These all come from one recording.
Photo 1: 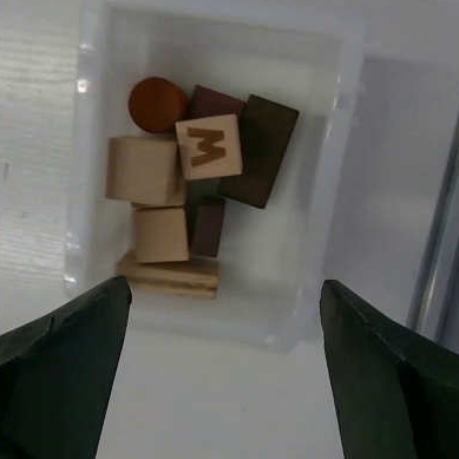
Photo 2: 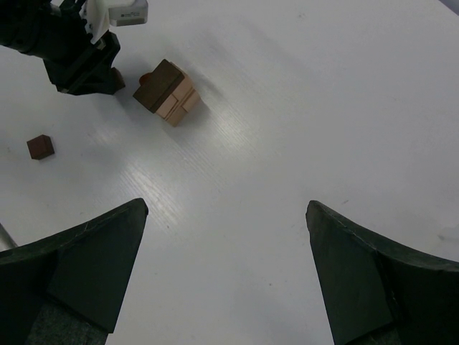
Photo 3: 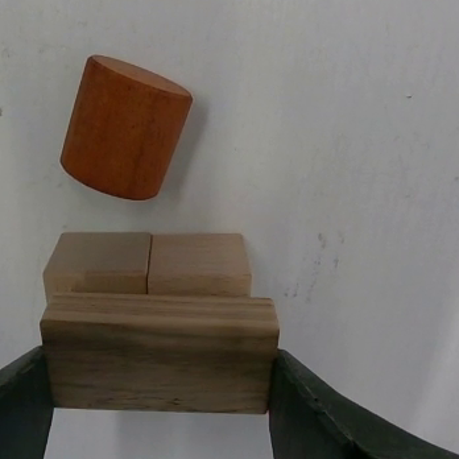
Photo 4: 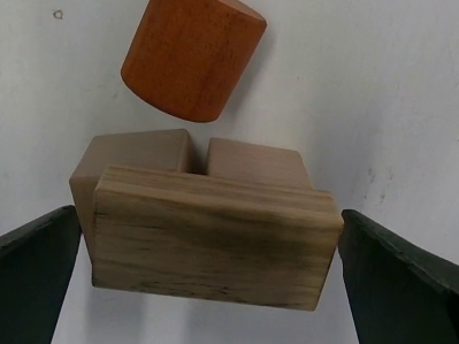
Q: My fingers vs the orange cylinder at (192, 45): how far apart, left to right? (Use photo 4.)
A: Left by 0.002 meters.
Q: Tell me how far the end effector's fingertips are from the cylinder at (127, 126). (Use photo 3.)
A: Roughly 0.064 meters.
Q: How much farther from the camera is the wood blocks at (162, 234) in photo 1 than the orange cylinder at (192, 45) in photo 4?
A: 0.155 meters.
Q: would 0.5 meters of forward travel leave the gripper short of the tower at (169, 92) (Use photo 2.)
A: No.
